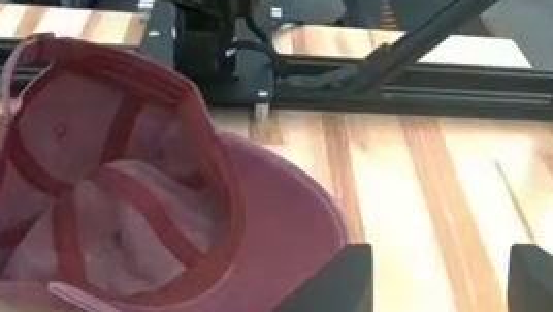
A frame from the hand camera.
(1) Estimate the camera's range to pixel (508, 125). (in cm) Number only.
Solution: 63.2
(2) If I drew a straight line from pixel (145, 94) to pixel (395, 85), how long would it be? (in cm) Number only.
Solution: 24.1
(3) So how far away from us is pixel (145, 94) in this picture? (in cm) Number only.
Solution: 52.9
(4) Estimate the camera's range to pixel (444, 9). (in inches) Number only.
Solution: 22.9
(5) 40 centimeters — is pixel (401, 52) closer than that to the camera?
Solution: No.
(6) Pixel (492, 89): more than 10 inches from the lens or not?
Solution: Yes.
